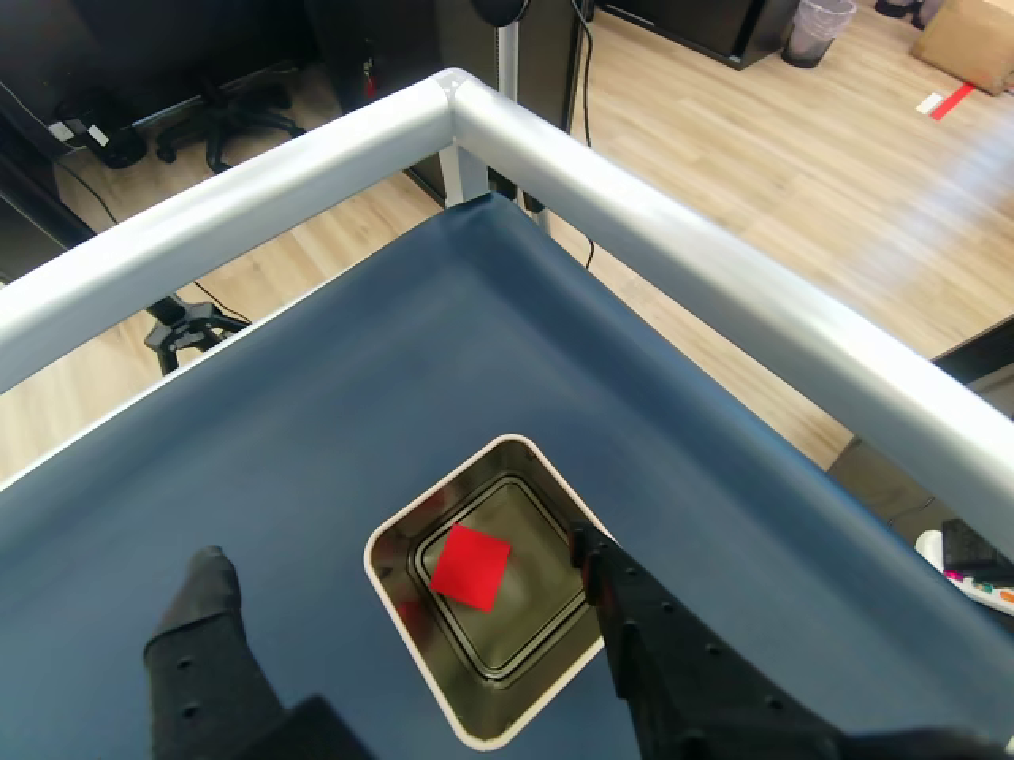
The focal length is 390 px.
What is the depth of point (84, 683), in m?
0.19
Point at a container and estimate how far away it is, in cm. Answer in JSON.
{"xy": [534, 599], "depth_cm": 19.4}
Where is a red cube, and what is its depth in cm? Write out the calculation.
Location: (472, 567)
Edges: (441, 556), (501, 579)
Size in pixels = √((501 − 441)² + (579 − 556)²) = 64 px
Actual size ≈ 3.1 cm
Distance from the camera = focal length × actual size / size in pixels = 390 × 3.1 / 64 = 18.9 cm
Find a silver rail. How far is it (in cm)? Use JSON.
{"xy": [713, 269], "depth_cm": 17.5}
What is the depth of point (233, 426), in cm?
23.9
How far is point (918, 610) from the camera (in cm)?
19.0
